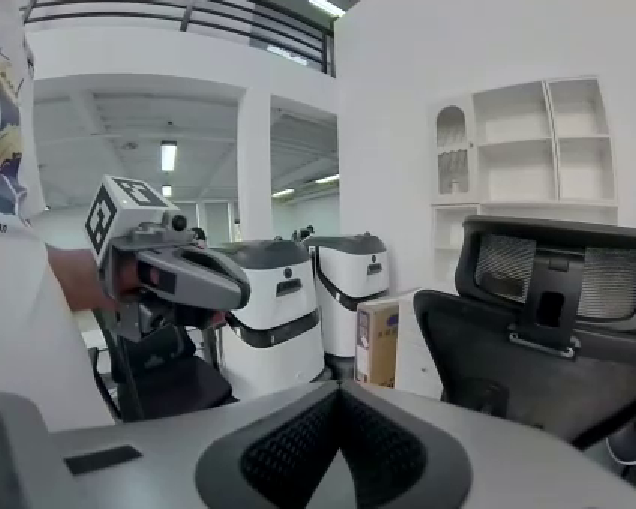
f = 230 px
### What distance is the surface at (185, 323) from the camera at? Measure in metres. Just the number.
0.23

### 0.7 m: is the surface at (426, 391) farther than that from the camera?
yes

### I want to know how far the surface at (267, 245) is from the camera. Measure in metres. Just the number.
1.18

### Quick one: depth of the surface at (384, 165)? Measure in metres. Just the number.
1.88

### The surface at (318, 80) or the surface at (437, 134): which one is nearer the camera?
surface at (437, 134)

